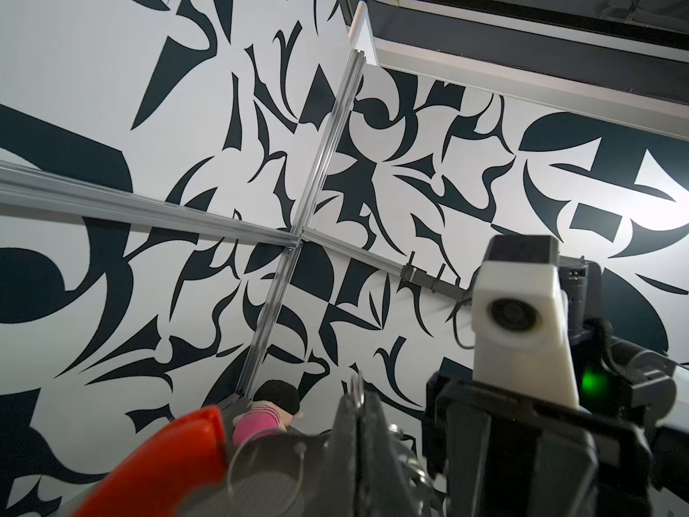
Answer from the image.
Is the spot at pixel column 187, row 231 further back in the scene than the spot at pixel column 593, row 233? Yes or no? no
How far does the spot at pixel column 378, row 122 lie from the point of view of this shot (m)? 0.794 meters
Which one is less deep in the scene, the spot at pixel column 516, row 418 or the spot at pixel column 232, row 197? the spot at pixel column 516, row 418
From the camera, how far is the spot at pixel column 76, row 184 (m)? 0.302 meters
